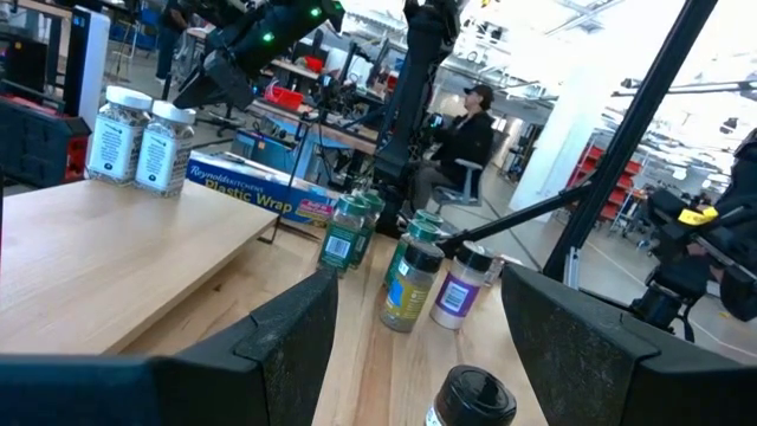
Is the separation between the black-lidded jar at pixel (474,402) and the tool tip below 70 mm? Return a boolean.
False
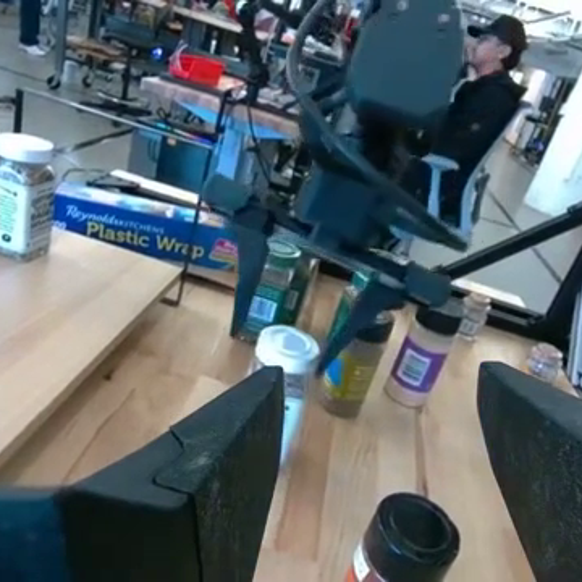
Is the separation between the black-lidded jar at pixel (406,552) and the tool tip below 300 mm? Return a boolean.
True
